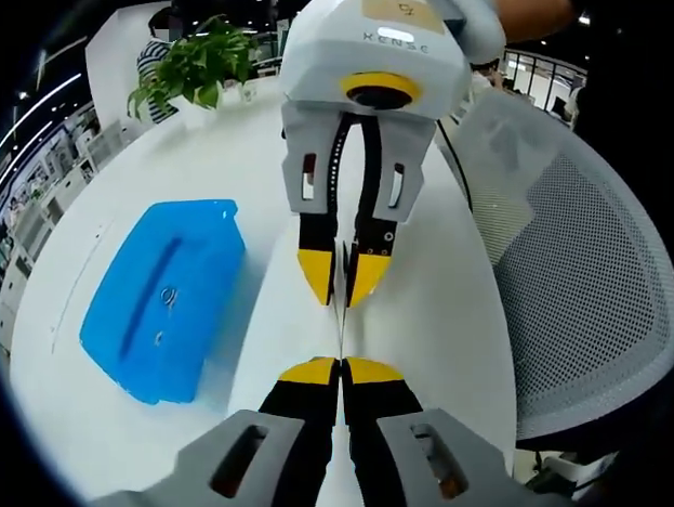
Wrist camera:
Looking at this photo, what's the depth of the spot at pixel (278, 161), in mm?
318 mm.
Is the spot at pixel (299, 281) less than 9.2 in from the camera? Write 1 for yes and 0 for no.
1
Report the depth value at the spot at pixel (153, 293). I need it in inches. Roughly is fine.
7 in.
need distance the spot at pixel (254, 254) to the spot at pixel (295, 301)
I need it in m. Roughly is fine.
0.07 m.
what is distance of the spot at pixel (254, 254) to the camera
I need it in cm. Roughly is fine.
21 cm.
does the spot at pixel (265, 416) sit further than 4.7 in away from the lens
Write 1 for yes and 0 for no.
0
